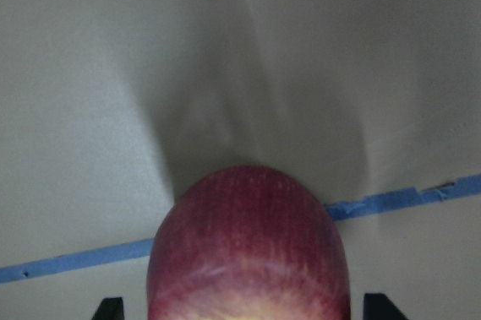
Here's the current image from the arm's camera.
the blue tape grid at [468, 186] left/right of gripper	right
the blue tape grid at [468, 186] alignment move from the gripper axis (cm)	right 9.3 / up 4.8
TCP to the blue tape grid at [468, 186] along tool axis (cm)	0.5
